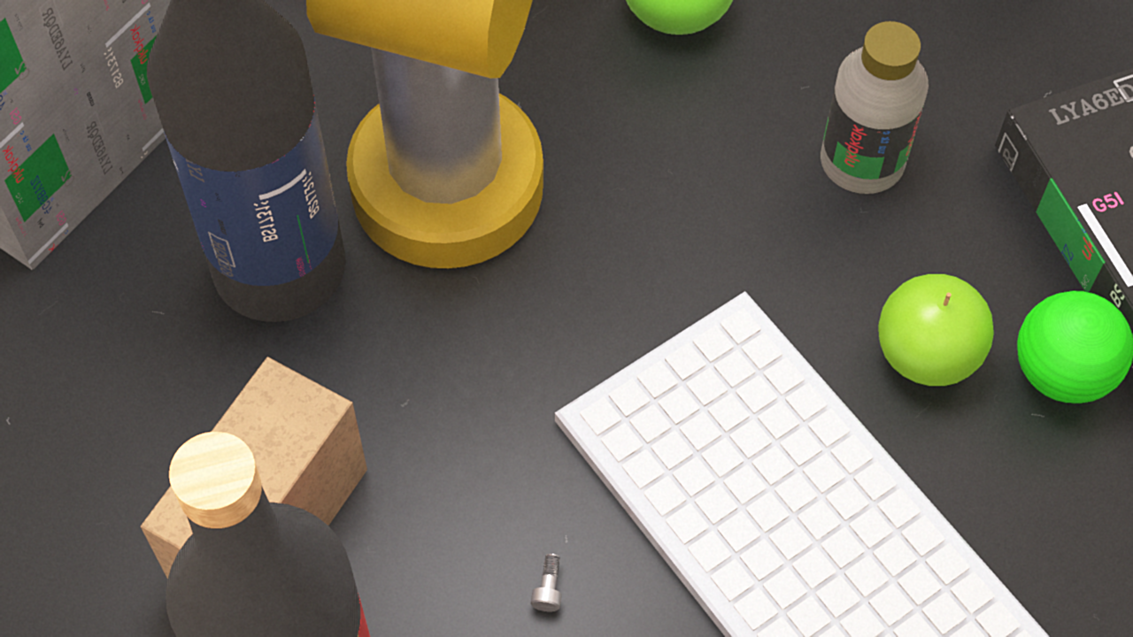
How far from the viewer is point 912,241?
3.414ft

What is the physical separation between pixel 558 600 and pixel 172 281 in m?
0.293

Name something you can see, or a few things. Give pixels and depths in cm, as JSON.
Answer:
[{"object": "ball", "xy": [1075, 347], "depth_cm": 94.4}]

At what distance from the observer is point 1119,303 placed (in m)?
0.992

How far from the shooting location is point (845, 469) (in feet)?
3.129

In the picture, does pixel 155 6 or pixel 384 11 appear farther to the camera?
pixel 155 6

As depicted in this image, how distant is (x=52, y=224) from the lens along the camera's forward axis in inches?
40.21

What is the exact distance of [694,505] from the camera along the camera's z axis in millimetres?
945

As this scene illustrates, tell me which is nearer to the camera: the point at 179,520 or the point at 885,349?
the point at 179,520

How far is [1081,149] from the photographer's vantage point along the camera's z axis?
1.030 meters

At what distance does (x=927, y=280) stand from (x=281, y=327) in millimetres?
355

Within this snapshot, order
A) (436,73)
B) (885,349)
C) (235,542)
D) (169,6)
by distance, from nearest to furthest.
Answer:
(235,542) < (169,6) < (436,73) < (885,349)

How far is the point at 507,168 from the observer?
1.023 meters

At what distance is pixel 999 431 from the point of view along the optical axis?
982 millimetres

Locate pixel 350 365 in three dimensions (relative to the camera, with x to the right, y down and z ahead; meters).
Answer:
(-0.119, 0.026, 1.000)

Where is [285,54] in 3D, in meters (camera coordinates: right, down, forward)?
(-0.132, -0.124, 0.854)

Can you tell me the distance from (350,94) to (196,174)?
0.699 ft

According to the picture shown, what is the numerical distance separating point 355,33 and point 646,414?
10.03 inches
